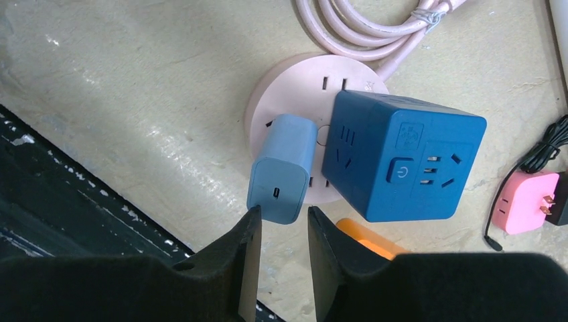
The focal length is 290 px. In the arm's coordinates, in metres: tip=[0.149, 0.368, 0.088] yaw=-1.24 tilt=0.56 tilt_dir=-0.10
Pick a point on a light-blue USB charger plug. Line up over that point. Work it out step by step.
Light-blue USB charger plug: pixel (280, 170)
Spot straight below the gripper: (285, 216)
Offset right in the picture ≈ -0.004 m
Offset up in the picture ≈ 0.027 m
Picture right, in the arm's axes = (cos(yaw), sin(yaw)) = (cos(-1.24), sin(-1.24)) = (0.325, -0.946)
Picture up, in the arm's axes = (-sin(yaw), cos(yaw)) = (0.946, 0.325)
Move = offset right · picture right + offset up · picture up = -0.004 · (0.325, -0.946) + 0.027 · (0.946, 0.325) = (0.024, 0.013) m
New position = tip + move = (0.149, 0.368) + (0.024, 0.013) = (0.173, 0.381) m
Length of the move = √(0.024² + 0.013²) = 0.027 m
Lined up before moving (within 0.02 m)? 0.027 ≥ 0.02, so no
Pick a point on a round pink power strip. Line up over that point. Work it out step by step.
Round pink power strip: pixel (297, 90)
Spot straight below the gripper: (285, 216)
Offset right in the picture ≈ 0.018 m
Offset up in the picture ≈ 0.059 m
Picture right, in the arm's axes = (cos(yaw), sin(yaw)) = (cos(-1.24), sin(-1.24)) = (0.325, -0.946)
Picture up, in the arm's axes = (-sin(yaw), cos(yaw)) = (0.946, 0.325)
Move = offset right · picture right + offset up · picture up = 0.018 · (0.325, -0.946) + 0.059 · (0.946, 0.325) = (0.062, 0.002) m
New position = tip + move = (0.149, 0.368) + (0.062, 0.002) = (0.211, 0.370) m
Length of the move = √(0.062² + 0.002²) = 0.062 m
Lined up before moving (within 0.02 m)? 0.062 ≥ 0.02, so no
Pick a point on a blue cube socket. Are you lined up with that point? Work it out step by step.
Blue cube socket: pixel (405, 141)
Spot straight below the gripper: (285, 216)
Offset right in the picture ≈ 0.054 m
Offset up in the picture ≈ 0.038 m
Picture right, in the arm's axes = (cos(yaw), sin(yaw)) = (cos(-1.24), sin(-1.24)) = (0.325, -0.946)
Picture up, in the arm's axes = (-sin(yaw), cos(yaw)) = (0.946, 0.325)
Move = offset right · picture right + offset up · picture up = 0.054 · (0.325, -0.946) + 0.038 · (0.946, 0.325) = (0.053, -0.039) m
New position = tip + move = (0.149, 0.368) + (0.053, -0.039) = (0.202, 0.329) m
Length of the move = √(0.053² + (-0.039)²) = 0.066 m
Lined up (within 0.02 m)? 0.066 ≥ 0.02, so no
